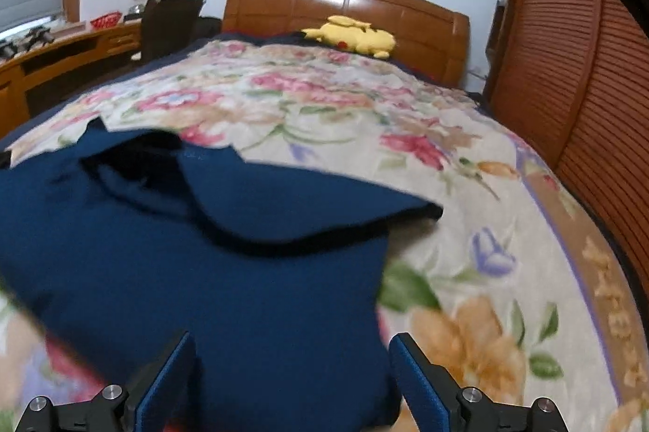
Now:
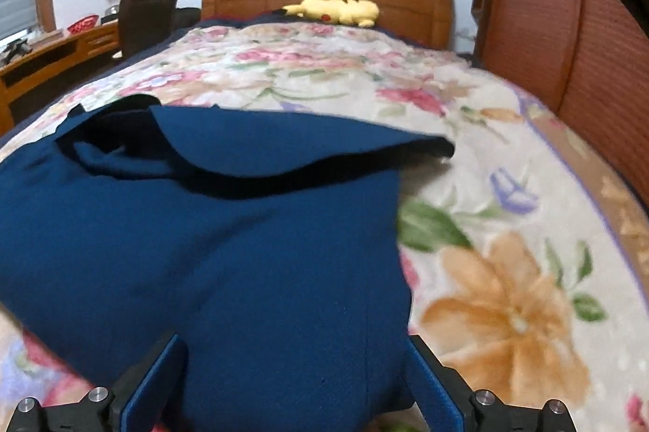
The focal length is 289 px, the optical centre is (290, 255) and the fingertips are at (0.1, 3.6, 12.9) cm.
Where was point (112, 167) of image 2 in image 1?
[134, 200]
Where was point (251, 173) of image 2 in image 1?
[264, 238]
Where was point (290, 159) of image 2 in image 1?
[298, 227]
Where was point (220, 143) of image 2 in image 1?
[237, 202]
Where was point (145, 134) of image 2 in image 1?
[169, 176]
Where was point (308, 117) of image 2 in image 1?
[315, 175]
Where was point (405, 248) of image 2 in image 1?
[382, 308]
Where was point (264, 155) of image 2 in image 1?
[274, 219]
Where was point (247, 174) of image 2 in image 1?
[259, 235]
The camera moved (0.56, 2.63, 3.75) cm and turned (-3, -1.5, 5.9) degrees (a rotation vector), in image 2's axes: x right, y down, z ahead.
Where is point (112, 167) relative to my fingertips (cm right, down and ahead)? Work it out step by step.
Match in image 1: (134, 200)
Lens distortion: too large to triangulate
Depth ≈ 19.7 cm
Right of the camera ≈ -14.7 cm
Down from the camera ≈ -7.3 cm
Offset = (right, down, depth) - fingertips = (-14.7, -7.3, 19.7) - (0.1, 3.6, 12.9) = (-14.8, -10.9, 6.8) cm
Would closing now pinch that exact spot? no
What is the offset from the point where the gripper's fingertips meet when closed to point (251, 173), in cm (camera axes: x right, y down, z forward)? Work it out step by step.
Match in image 1: (264, 238)
Lens distortion: small
Corrected for the turn = (264, 238) rotated by (3, 1.5, -5.9) degrees = (269, 225)
Disparity in y = 225 - 173 = 52 px
Pixels from centre = 225 - 255 = -30 px
Depth = (focal length × move down - pixels from centre × move ahead) / disparity = (289 × 2.63 - (-30) × 3.75) / 52 = (760.07 - (-112.5)) / 52 = 872.57 / 52 = 16.8 cm
Right of the camera ≈ -2.4 cm
Down from the camera ≈ -5.0 cm
Offset = (right, down, depth) - fingertips = (-2.4, -5.0, 16.8) - (0.1, 3.6, 12.9) = (-2.5, -8.6, 3.9) cm
Would closing now pinch that exact spot? no
